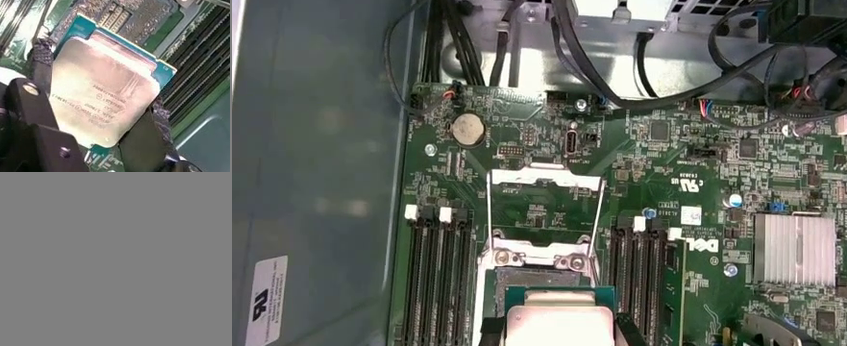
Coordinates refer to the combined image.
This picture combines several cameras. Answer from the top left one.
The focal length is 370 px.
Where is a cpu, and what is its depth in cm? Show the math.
Position in the image: (104, 81)
Opposite edges: (52, 61), (142, 114)
Size in pixels = sqrt((142 - 52)**2 + (114 - 61)**2) = 104 px
True size ~ 4.2 cm
Distance from the camera = focal length * true size / size in pixels = 370 * 4.2 / 104 = 14.9 cm
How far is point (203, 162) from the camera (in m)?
0.230
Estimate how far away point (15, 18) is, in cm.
21.7
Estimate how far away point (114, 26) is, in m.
0.217
